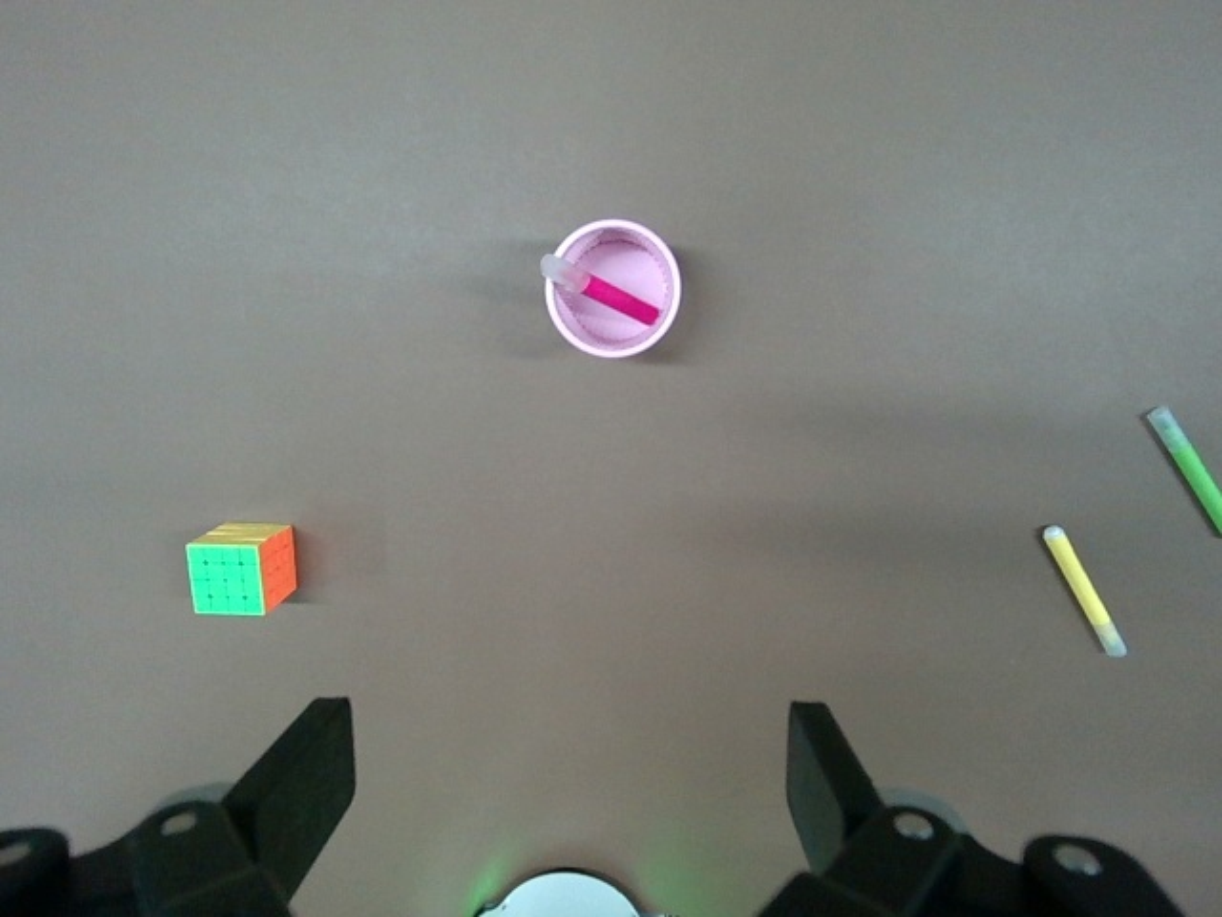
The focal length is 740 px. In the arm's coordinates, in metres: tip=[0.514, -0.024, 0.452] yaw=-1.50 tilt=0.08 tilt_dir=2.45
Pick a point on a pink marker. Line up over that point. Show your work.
Pink marker: pixel (562, 272)
Where the gripper would land: (636, 459)
Error right in the picture ≈ -0.042 m
Error up in the picture ≈ 0.139 m
Picture right, in the arm's axes = (cos(yaw), sin(yaw)) = (cos(-1.50), sin(-1.50)) = (0.071, -0.997)
Picture up, in the arm's axes = (-sin(yaw), cos(yaw)) = (0.997, 0.071)
Move = error right × picture right + error up × picture up = -0.042 × (0.071, -0.997) + 0.139 × (0.997, 0.071) = (0.136, 0.052) m
New position = tip + move = (0.514, -0.024) + (0.136, 0.052) = (0.650, 0.028) m
Distance to move = √(0.136² + 0.052²) = 0.146 m
Lined up before the move (within 0.02 m)? 0.146 ≥ 0.02, so no
